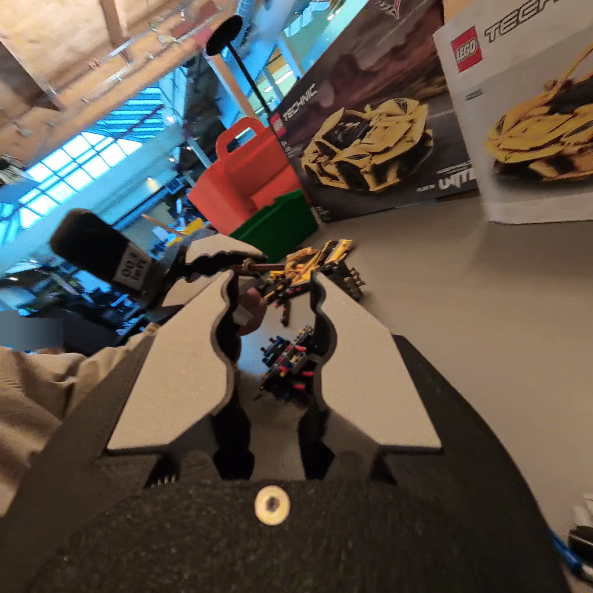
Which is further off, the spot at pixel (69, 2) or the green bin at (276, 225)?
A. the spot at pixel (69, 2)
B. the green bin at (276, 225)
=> A
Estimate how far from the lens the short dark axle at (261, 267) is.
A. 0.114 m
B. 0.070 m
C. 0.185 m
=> C
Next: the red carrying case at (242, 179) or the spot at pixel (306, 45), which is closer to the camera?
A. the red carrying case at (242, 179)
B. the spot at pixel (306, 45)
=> A
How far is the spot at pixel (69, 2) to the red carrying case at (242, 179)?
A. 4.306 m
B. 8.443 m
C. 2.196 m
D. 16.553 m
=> A
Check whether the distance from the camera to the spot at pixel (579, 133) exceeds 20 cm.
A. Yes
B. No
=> A
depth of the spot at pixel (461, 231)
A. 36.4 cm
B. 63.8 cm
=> A
